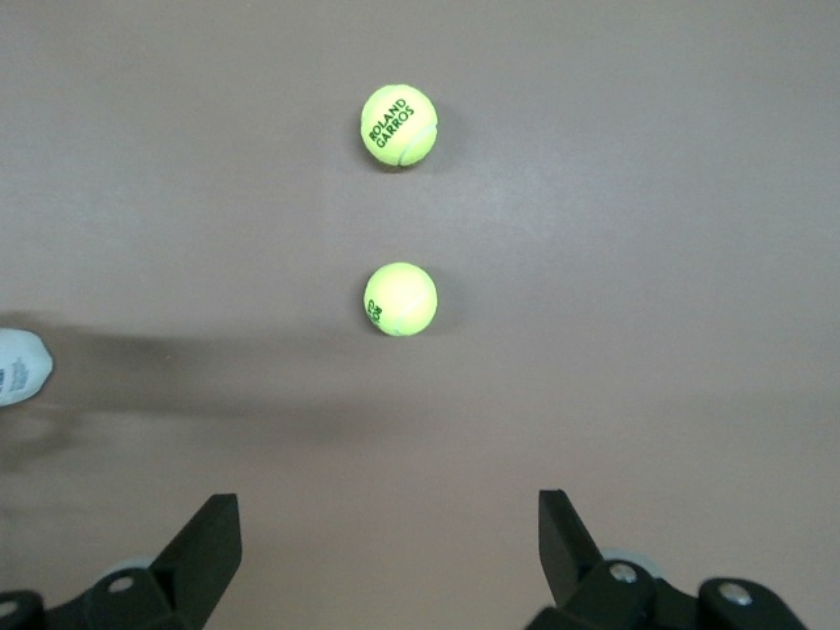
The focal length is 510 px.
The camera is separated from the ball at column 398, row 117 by 42 cm.
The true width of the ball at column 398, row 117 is 6 cm.
